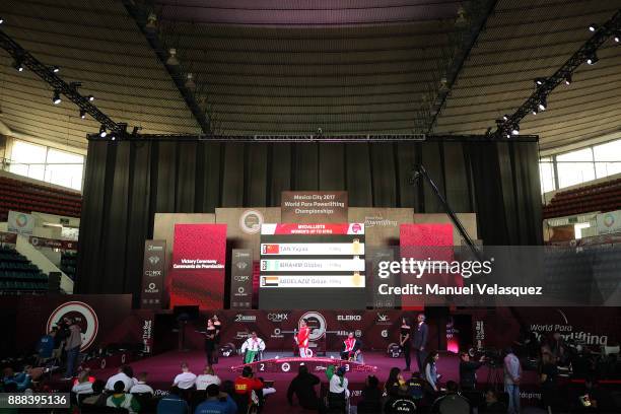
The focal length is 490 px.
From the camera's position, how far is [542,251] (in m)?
17.7

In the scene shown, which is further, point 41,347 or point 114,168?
point 114,168

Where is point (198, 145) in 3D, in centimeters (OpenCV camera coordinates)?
(-446, -244, 1930)

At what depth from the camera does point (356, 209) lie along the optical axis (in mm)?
17500

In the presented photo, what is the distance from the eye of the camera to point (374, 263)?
16.4m

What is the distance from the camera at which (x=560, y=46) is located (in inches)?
606

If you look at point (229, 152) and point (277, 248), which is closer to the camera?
point (277, 248)

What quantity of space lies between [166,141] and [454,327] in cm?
1257

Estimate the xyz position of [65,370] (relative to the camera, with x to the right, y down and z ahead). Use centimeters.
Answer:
(-587, 392, 1162)

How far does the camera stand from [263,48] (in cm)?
1567

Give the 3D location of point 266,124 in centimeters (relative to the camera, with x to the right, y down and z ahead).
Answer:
(-191, -359, 2105)

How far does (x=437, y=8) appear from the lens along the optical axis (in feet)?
44.9

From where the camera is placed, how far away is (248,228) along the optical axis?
17.3m

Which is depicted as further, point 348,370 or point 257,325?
point 257,325

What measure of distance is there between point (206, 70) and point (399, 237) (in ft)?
29.3

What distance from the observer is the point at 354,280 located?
14.7 meters

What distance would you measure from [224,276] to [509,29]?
11.8 metres

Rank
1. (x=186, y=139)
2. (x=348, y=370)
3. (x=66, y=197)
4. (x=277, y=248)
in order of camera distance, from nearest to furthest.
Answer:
(x=348, y=370) < (x=277, y=248) < (x=186, y=139) < (x=66, y=197)

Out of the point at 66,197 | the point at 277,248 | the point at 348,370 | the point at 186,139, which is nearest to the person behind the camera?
the point at 348,370

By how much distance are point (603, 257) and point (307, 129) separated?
40.5 ft

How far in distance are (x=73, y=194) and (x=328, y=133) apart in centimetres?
1536

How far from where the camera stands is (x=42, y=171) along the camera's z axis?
27.7 m

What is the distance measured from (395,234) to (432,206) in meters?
2.56
